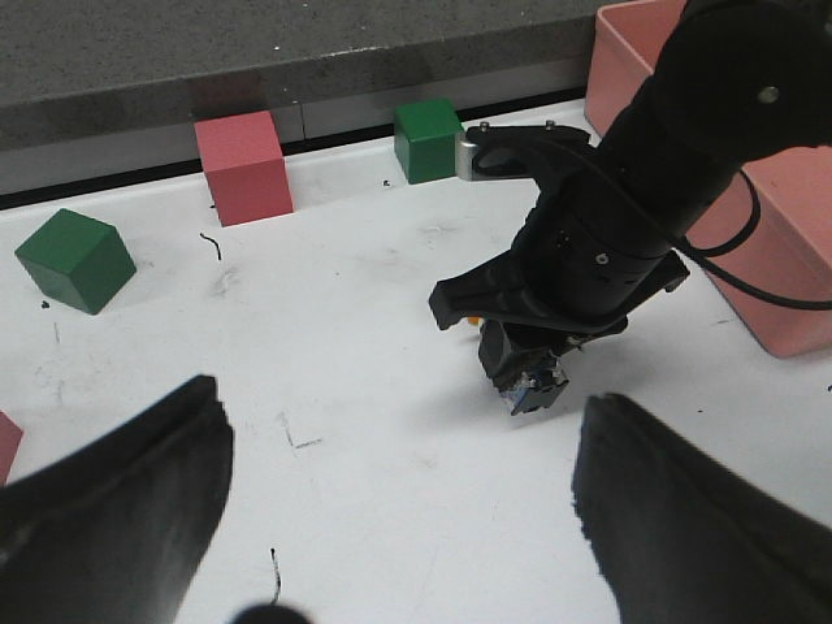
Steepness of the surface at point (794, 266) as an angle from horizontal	86°
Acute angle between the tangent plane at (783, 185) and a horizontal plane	1°
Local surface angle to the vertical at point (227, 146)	89°
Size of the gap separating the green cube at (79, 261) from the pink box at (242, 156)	7 centimetres
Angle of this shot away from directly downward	36°
